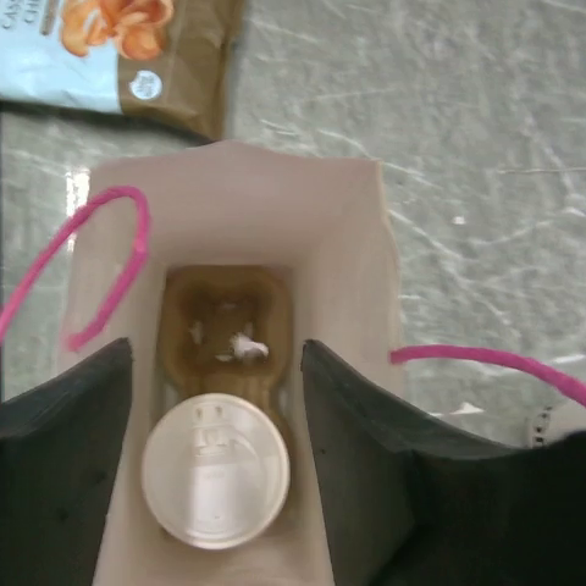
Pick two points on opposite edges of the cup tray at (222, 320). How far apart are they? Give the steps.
Physical size: about 11.3 cm
Opposite edges: (156, 349), (292, 353)
Size in the image = sqrt((292 - 156)^2 + (353 - 349)^2) = 136 px
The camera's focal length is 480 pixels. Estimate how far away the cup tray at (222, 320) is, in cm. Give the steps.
Depth = focal length * physical size / size in the image = 480 * 11.3 / 136 = 39.9 cm
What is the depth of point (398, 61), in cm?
48.0
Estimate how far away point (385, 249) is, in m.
0.191
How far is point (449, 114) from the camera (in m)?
0.474
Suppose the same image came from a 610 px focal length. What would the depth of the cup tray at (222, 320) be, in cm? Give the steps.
Depth = focal length * physical size / size in the image = 610 * 11.3 / 136 = 50.7 cm
